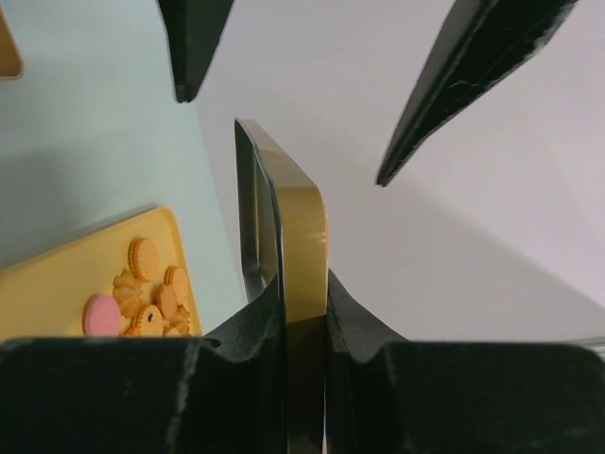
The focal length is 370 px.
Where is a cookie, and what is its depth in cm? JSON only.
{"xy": [144, 254], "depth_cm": 38.5}
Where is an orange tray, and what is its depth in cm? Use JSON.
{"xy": [47, 288], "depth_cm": 26.3}
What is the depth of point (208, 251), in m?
0.62
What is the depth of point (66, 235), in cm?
29.2
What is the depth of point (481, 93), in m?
0.12
